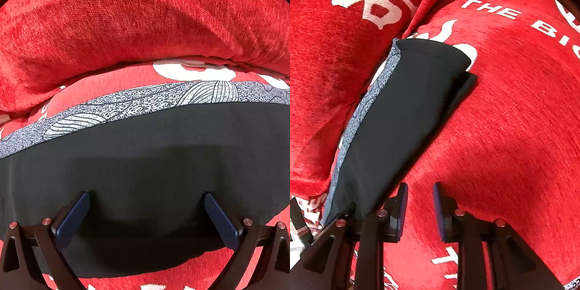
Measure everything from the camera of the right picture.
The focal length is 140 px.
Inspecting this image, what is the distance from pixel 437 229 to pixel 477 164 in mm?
81

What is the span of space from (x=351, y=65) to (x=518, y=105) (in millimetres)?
245

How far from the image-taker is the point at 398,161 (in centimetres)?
15.3

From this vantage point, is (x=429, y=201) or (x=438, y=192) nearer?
(x=438, y=192)

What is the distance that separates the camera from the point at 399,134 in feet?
0.505

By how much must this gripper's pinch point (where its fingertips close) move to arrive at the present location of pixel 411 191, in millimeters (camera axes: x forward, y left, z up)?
(26, 14, -12)

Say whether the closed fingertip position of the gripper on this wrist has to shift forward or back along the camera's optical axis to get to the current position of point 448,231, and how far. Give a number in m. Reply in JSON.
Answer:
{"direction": "back", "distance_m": 0.058}

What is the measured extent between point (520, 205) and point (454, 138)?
8.6 centimetres

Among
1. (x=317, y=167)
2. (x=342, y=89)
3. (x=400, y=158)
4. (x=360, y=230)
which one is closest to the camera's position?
(x=360, y=230)

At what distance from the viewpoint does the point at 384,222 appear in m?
0.069

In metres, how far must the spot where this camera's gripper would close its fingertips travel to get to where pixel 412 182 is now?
0.029

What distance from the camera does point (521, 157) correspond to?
0.307ft

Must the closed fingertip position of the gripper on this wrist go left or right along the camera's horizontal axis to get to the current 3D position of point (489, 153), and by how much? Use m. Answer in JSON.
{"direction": "right", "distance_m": 0.059}

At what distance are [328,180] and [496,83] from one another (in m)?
0.524

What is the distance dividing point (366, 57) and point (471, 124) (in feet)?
0.685

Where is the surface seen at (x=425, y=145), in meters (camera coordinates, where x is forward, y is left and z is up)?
(0.143, 0.011, 0.000)

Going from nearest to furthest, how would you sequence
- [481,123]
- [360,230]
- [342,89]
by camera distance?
1. [360,230]
2. [481,123]
3. [342,89]

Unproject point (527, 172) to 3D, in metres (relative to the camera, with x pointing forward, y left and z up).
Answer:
(0.090, -0.075, -0.020)

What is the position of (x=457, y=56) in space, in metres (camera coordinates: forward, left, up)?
(0.110, -0.023, 0.085)

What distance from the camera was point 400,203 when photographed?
0.286ft

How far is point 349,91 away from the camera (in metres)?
0.210

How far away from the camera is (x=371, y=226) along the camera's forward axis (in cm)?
6.1

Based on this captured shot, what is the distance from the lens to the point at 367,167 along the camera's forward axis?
18.3 cm

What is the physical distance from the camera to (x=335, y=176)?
264 millimetres

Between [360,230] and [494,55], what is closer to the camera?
[360,230]

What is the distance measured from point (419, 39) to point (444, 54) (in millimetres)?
44
